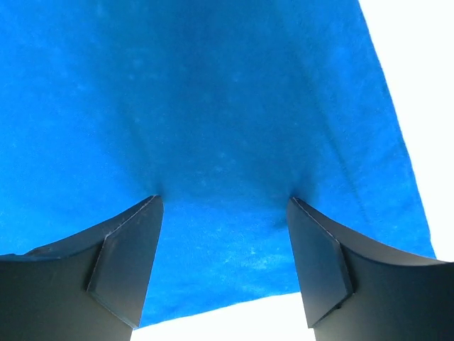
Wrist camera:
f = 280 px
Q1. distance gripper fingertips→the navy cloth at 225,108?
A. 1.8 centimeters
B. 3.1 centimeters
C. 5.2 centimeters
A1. C.

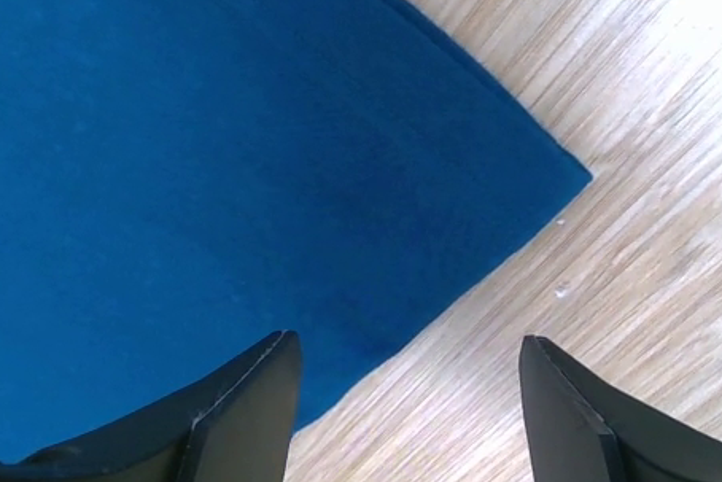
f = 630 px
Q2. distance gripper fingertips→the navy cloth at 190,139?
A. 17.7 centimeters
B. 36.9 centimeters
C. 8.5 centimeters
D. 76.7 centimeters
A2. C.

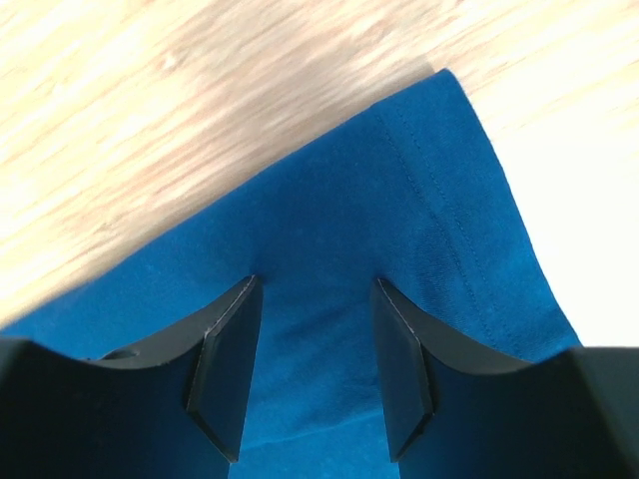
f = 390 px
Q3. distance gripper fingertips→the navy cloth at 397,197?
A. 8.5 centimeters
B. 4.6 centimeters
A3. B.

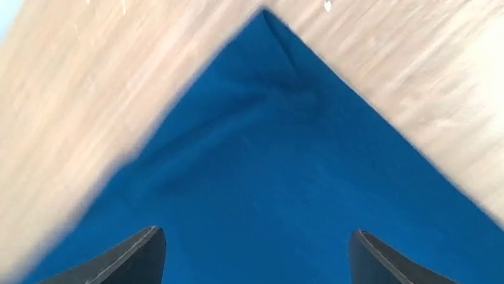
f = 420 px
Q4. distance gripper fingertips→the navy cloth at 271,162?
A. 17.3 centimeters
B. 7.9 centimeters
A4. A.

